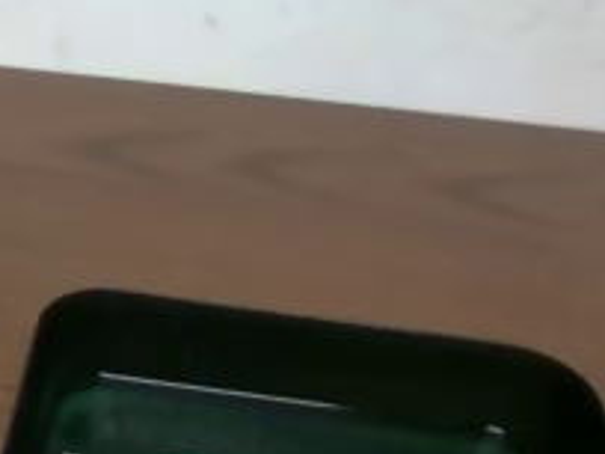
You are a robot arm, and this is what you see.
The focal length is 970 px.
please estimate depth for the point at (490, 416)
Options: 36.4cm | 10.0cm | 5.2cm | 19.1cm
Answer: 36.4cm
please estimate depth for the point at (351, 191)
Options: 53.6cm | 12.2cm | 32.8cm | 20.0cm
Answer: 53.6cm
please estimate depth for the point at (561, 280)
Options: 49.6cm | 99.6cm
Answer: 49.6cm
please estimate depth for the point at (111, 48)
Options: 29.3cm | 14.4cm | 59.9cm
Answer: 59.9cm
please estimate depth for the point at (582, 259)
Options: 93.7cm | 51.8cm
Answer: 51.8cm
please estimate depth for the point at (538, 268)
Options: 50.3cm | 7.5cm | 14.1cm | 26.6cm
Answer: 50.3cm
